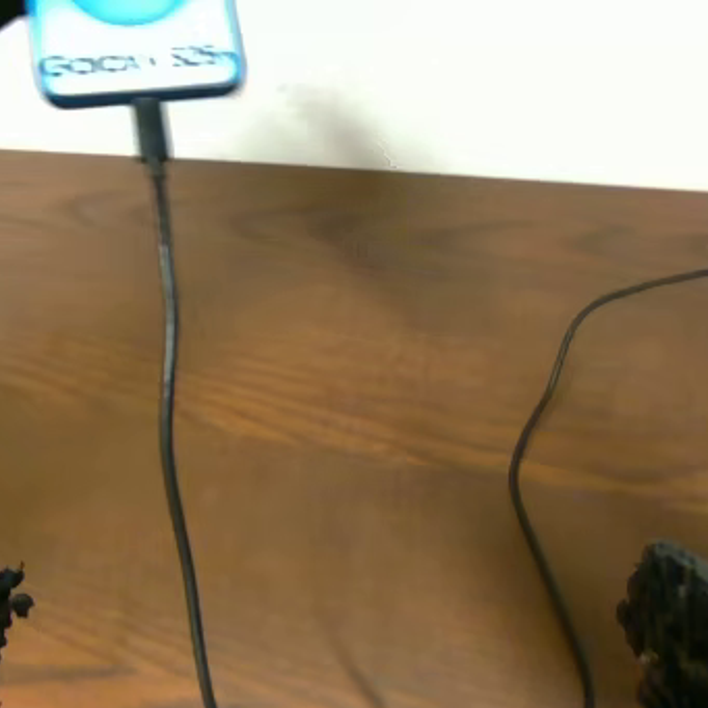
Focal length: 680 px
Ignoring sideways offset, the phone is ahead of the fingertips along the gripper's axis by 19cm.
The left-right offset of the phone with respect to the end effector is 7cm left.
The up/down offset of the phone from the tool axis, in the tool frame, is 8cm up.
